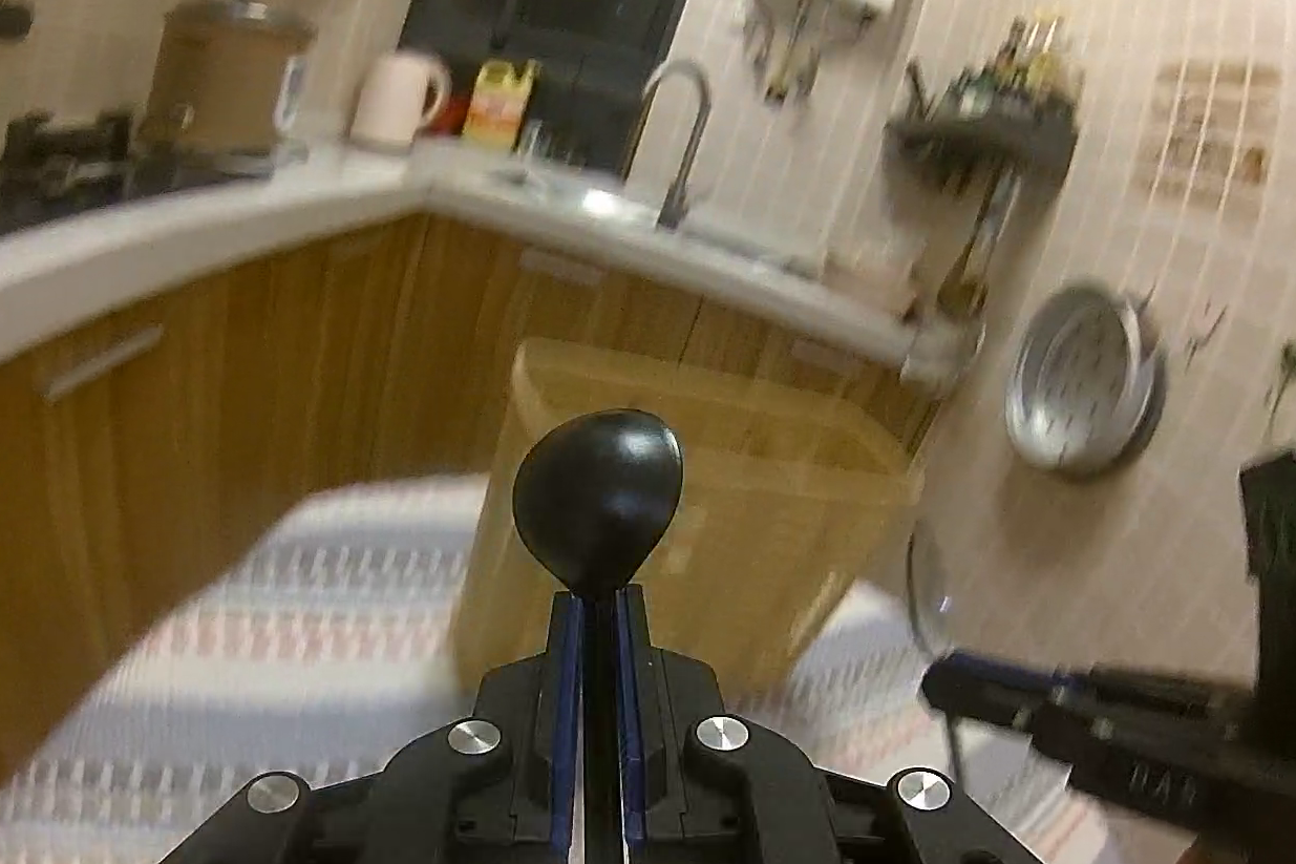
<question>I'd like the distance from the camera to the basket at [760, 513]. A rough figure will do.</question>
<answer>It's about 24cm away.</answer>
<question>Give an estimate of the distance between the white counter at [78, 272] and the black spoon at [599, 508]. A rough figure will do.</question>
<answer>Just about 43cm.</answer>
<question>how wide would u say the black spoon at [599, 508] is
A rough figure will do.</question>
<answer>The black spoon at [599, 508]: about 3cm.</answer>
<question>How far from the camera would you say the striped mat at [235, 702] is? A rough figure will do.</question>
<answer>I'd estimate 23cm.</answer>
